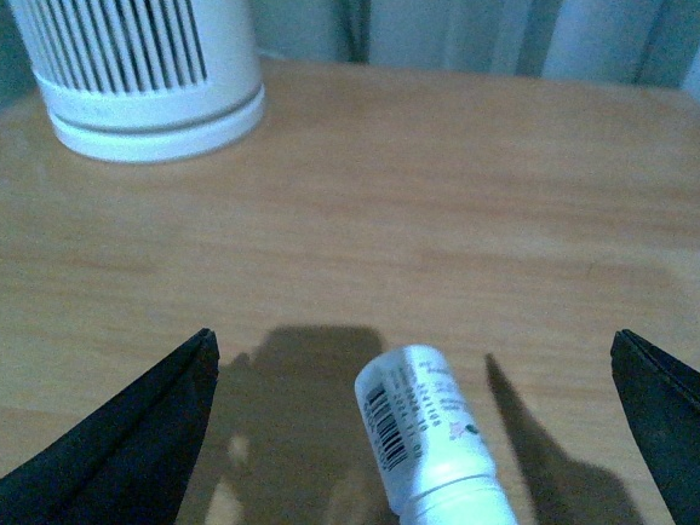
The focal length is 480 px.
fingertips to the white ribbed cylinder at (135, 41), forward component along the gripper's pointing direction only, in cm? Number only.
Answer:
16.5
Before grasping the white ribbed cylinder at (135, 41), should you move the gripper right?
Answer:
No
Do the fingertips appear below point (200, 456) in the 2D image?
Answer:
No
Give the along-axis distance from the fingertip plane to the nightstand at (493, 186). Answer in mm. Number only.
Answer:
157
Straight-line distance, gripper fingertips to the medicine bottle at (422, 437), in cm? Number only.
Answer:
3.0
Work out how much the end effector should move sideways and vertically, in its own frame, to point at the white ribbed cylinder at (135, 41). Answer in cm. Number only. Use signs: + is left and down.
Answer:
(12.0, -3.8)
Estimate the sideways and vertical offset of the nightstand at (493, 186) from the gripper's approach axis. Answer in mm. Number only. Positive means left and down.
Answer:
(-55, 32)
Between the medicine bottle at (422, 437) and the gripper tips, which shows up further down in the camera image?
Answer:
The medicine bottle at (422, 437)
